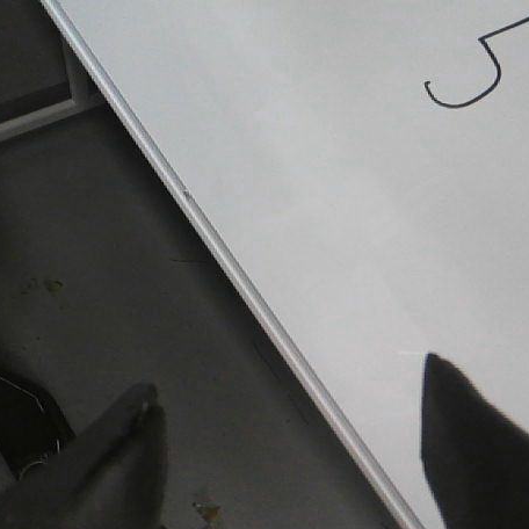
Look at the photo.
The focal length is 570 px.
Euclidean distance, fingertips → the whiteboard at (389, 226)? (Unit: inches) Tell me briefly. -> 12.1 in, roughly.
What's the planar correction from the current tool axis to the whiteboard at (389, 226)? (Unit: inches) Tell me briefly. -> Move 2.7 in right and 1.9 in down.
